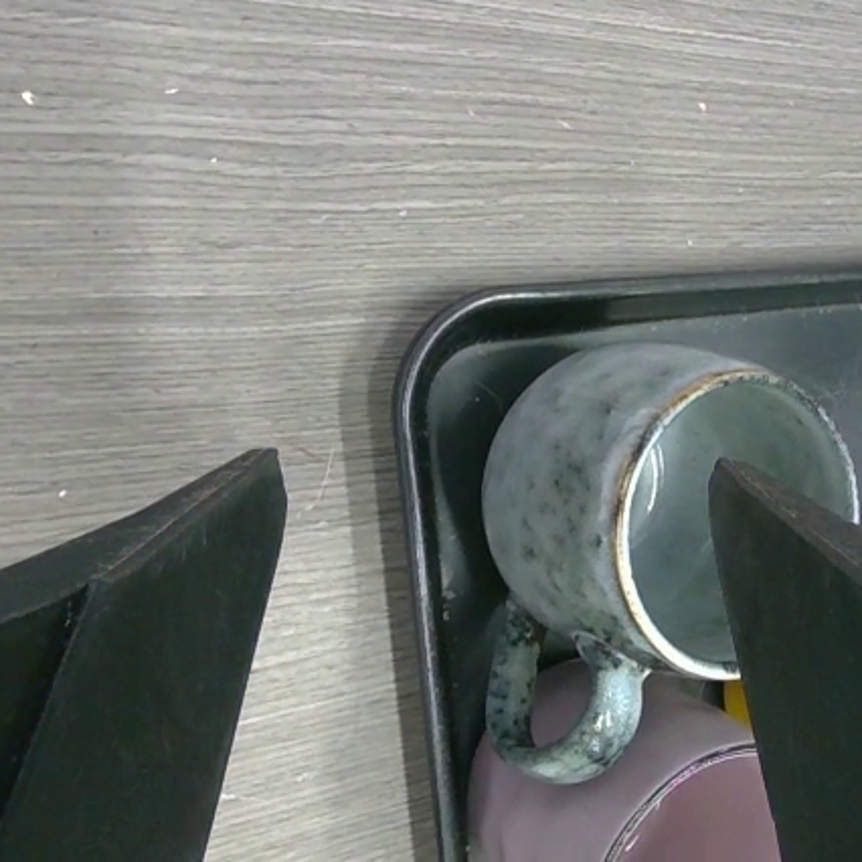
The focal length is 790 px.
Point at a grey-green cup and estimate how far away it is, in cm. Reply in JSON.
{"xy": [601, 458], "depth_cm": 19.2}
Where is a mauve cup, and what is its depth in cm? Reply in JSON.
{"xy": [682, 800], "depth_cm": 21.0}
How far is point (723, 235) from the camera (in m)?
0.305
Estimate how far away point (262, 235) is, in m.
0.235
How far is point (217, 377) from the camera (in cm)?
23.1
